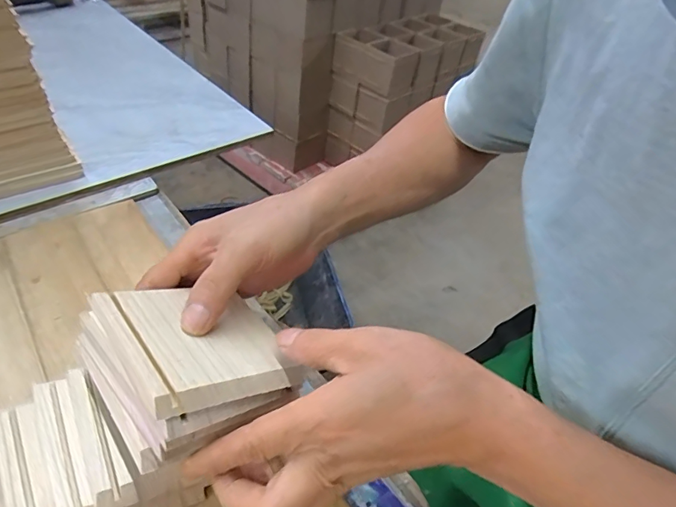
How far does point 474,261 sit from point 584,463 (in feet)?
4.244

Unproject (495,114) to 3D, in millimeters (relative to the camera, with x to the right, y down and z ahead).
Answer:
(116, -103, 348)

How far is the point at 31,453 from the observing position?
24.1 cm

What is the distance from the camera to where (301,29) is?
4.236ft

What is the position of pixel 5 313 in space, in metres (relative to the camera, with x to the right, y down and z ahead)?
(-0.266, 0.048, 0.351)

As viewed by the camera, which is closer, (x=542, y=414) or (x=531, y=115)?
(x=542, y=414)

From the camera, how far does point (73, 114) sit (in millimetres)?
577

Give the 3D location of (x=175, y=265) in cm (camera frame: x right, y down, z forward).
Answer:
(-10.3, 0.8, 28.5)

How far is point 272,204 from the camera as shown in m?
0.288

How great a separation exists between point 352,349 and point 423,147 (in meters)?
0.211

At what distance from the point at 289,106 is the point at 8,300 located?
1.217 m

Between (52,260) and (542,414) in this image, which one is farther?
(52,260)

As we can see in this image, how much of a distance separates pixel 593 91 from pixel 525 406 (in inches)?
6.46

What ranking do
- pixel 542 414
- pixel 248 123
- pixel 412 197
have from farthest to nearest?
pixel 248 123 → pixel 412 197 → pixel 542 414

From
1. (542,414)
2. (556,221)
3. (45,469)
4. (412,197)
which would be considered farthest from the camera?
(412,197)

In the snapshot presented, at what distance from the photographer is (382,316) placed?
1.298 m

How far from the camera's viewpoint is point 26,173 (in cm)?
44.2

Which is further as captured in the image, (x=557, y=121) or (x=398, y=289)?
(x=398, y=289)

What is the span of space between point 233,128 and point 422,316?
0.939 m

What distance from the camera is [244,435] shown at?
0.220 metres

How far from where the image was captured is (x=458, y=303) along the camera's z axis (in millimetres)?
1416

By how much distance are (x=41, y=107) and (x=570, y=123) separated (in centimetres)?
44.3

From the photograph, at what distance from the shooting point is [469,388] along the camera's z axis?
8.43 inches
